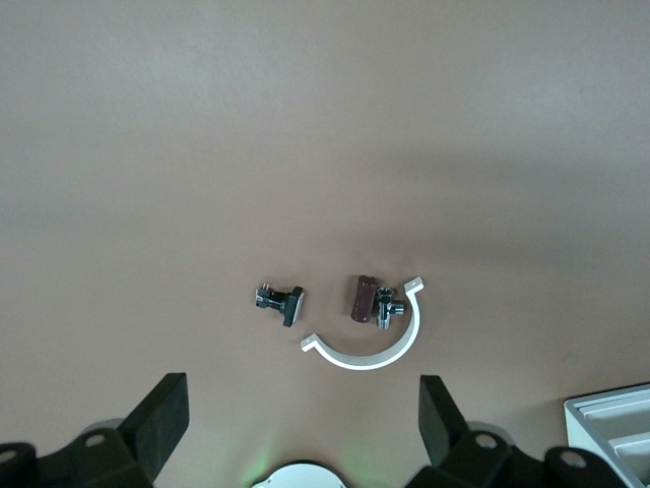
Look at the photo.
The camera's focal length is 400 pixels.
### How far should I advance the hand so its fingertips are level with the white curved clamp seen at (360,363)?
around 412 mm

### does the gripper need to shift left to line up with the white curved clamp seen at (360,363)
no

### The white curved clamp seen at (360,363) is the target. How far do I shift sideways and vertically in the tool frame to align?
right 57 mm and down 146 mm

